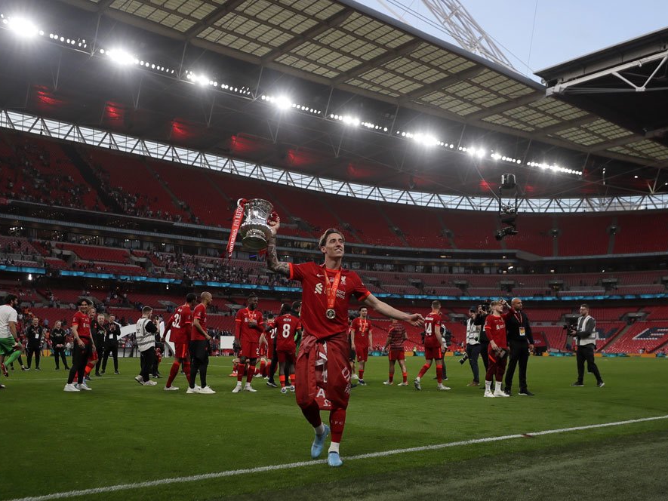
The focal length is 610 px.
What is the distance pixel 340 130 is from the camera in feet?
154

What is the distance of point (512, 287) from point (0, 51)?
175ft

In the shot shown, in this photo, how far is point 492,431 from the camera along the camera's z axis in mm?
7802

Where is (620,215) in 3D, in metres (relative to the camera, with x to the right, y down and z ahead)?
(32.82, -4.03, 69.71)

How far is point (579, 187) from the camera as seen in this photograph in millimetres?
59981

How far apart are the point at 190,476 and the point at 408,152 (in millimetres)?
48378

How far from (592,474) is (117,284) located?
170 ft

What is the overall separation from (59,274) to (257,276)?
18.2 m

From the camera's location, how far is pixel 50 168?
172 ft

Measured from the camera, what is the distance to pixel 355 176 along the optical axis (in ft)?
217

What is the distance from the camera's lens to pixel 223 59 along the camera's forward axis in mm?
35635

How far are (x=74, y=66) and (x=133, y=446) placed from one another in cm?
3698

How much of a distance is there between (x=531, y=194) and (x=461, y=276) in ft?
39.2

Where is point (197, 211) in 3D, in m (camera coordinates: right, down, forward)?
(-13.34, -3.80, 58.96)

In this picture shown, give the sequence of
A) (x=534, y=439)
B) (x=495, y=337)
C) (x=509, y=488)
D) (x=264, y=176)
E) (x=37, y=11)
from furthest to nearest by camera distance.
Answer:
(x=264, y=176) > (x=37, y=11) > (x=495, y=337) > (x=534, y=439) > (x=509, y=488)

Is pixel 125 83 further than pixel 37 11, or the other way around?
pixel 125 83

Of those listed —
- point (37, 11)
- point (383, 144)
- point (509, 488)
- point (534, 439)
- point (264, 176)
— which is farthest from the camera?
point (264, 176)

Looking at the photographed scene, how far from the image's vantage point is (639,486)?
463 centimetres

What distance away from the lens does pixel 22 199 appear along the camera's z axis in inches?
1900

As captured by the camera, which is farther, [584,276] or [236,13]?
[584,276]

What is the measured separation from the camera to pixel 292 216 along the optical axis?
210 feet

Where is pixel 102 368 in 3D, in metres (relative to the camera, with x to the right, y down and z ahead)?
(-7.77, 3.96, 20.22)

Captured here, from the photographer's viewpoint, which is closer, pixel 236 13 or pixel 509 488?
pixel 509 488
